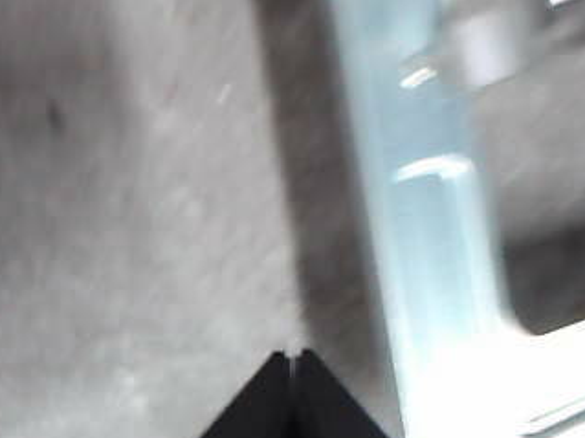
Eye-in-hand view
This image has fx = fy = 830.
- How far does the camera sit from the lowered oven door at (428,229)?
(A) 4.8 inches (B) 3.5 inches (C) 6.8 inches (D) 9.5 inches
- C
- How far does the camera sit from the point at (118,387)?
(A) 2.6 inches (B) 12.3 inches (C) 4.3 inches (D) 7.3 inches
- D
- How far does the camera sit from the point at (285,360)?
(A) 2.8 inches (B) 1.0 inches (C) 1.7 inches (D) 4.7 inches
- D
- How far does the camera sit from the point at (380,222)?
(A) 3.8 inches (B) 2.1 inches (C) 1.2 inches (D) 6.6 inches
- D
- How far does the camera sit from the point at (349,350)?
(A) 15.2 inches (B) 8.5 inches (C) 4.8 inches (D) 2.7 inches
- B
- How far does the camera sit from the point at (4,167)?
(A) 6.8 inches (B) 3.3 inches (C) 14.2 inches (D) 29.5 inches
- A
